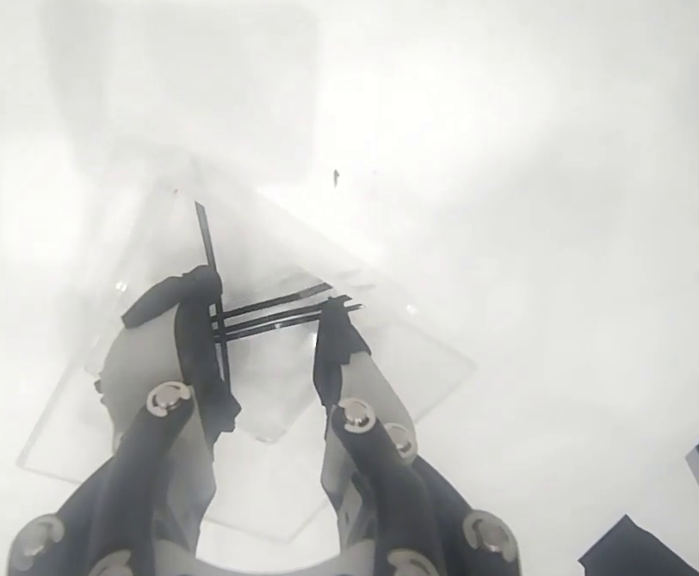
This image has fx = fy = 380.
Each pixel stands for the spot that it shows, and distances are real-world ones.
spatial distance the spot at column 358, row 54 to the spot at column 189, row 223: 66 mm
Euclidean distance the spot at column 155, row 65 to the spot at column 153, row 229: 44 mm
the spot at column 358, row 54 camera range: 111 mm
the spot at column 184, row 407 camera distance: 73 mm
